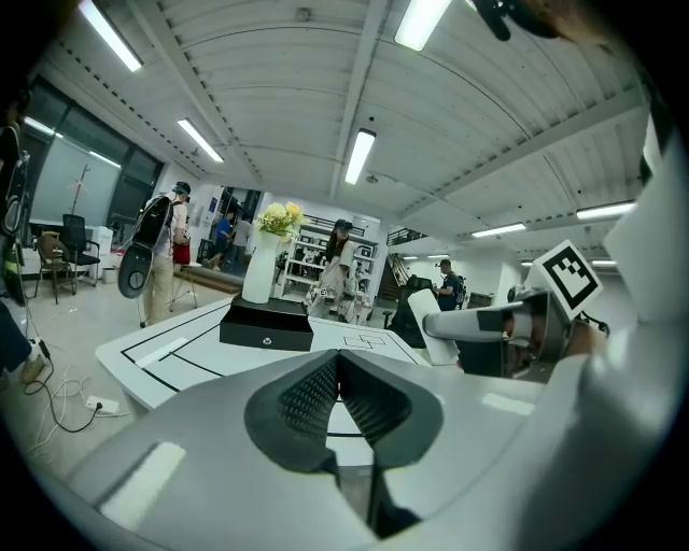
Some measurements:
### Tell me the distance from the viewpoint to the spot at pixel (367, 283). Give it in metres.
About 4.00 m.

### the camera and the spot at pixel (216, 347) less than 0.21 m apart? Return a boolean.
False

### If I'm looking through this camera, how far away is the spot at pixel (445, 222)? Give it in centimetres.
Depth: 375 cm.

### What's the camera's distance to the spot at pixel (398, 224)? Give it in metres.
4.14 m or so.

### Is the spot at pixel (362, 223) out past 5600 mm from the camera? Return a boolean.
False

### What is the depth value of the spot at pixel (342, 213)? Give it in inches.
It's roughly 172 in from the lens.

